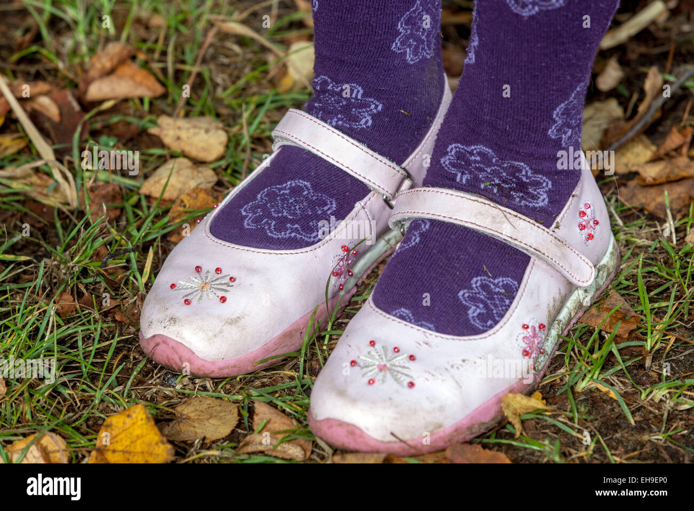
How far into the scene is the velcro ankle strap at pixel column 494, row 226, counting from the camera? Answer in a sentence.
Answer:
Seen from the camera, the velcro ankle strap at pixel column 494, row 226 lies at a depth of 40.0 cm.
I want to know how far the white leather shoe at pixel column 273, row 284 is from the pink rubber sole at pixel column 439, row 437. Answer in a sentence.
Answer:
The segment joining the white leather shoe at pixel column 273, row 284 and the pink rubber sole at pixel column 439, row 437 has a length of 9.9 cm.
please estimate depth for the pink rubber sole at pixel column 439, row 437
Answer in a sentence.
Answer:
The distance between the lens and the pink rubber sole at pixel column 439, row 437 is 37.6 cm.
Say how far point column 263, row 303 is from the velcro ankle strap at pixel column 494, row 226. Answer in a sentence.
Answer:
A string stretched from point column 263, row 303 to the velcro ankle strap at pixel column 494, row 226 would measure 10.3 cm.
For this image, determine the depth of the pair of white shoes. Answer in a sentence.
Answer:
The estimated depth of the pair of white shoes from the camera is 38.7 cm.
